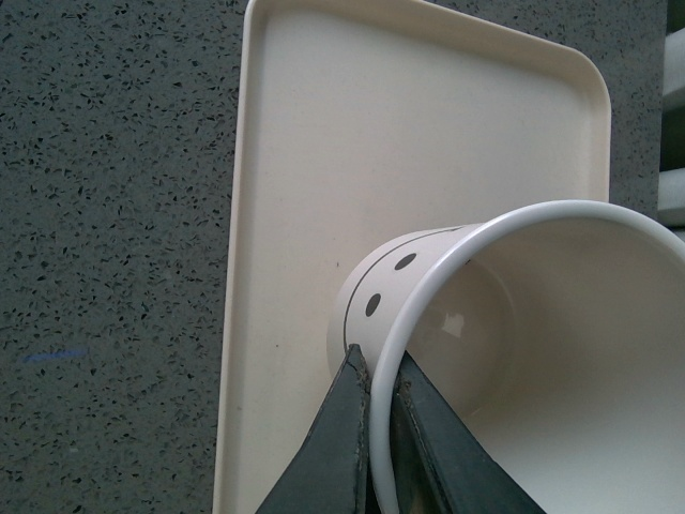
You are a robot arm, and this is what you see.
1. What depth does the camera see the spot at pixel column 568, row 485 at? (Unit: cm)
13cm
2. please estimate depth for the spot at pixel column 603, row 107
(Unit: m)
0.27m
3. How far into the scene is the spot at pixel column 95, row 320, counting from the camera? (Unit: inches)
7in
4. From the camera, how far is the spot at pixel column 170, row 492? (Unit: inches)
7in
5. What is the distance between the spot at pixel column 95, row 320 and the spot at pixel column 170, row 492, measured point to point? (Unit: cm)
8cm
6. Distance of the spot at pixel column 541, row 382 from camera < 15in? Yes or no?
yes
